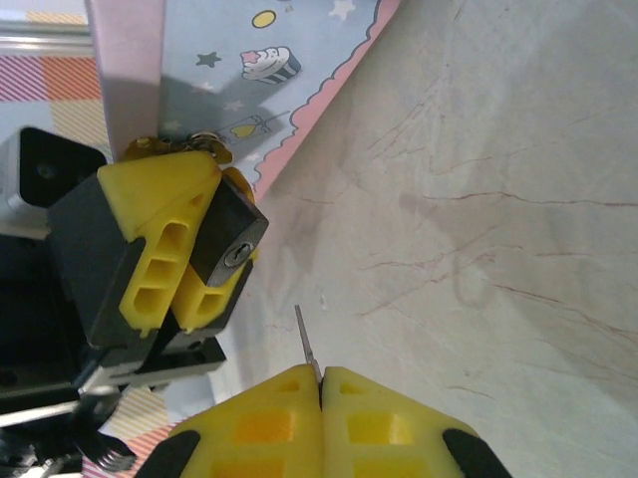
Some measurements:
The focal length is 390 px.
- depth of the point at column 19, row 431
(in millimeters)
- Roughly 149 millimeters.
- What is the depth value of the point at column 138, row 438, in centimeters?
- Roughly 65.2 centimeters.
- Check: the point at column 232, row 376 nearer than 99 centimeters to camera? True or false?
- True.
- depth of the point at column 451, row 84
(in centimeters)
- Roughly 10.3 centimeters.
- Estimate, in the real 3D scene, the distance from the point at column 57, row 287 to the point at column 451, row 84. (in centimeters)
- Roughly 15.2 centimeters.
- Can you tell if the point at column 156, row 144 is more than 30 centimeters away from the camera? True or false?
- False.
